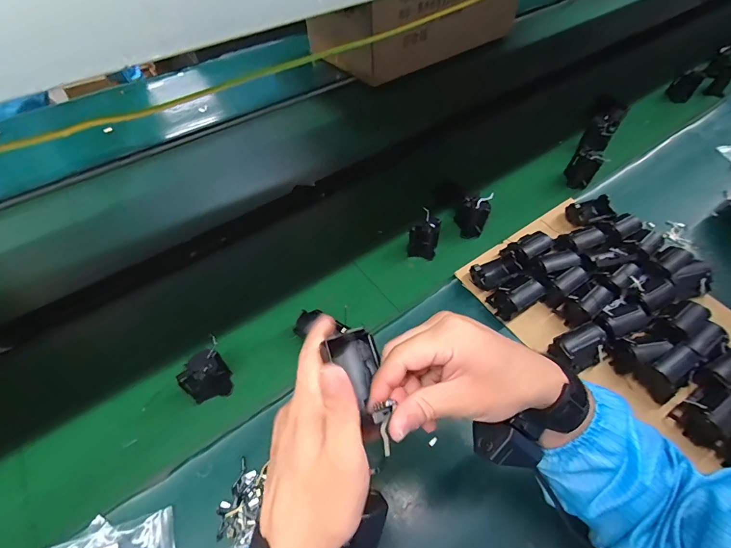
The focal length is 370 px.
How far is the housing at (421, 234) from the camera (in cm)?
62.7
